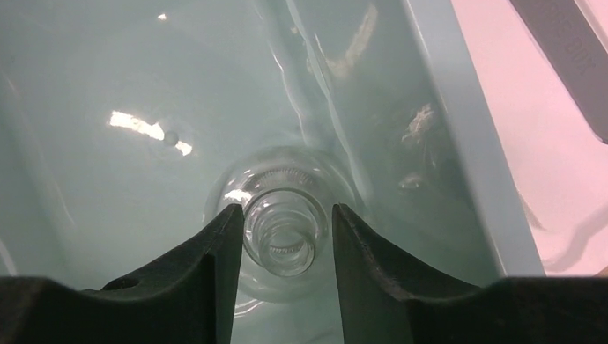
<question>How much distance separates the camera from the surface at 309,110, in m?</question>
<answer>0.231</answer>
<question>Order the surface at 417,282 and the surface at 23,82 by distance to the camera: which is closest?</question>
<answer>surface at 417,282</answer>
<question>Find the depth of the surface at 180,193. Give it in m.</question>
<answer>0.226</answer>
<question>At what distance from the camera does the surface at 214,183 appear, in m?</question>
<answer>0.227</answer>
<question>Measure the straight-line distance from the surface at 309,110 to the surface at 98,241. Give it in m.</question>
<answer>0.150</answer>
<question>Estimate the camera's range to the surface at 98,241. Give it in m.</question>
<answer>0.226</answer>
<question>How far back from the lens is the surface at 25,237, in m?</question>
<answer>0.223</answer>
